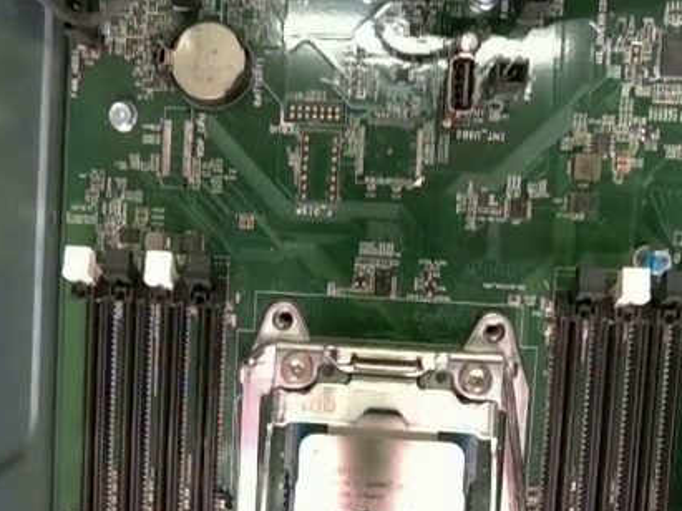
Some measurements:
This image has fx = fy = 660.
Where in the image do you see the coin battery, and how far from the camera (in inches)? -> x=209, y=58, 6.7 inches
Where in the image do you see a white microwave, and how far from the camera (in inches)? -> white microwave not found
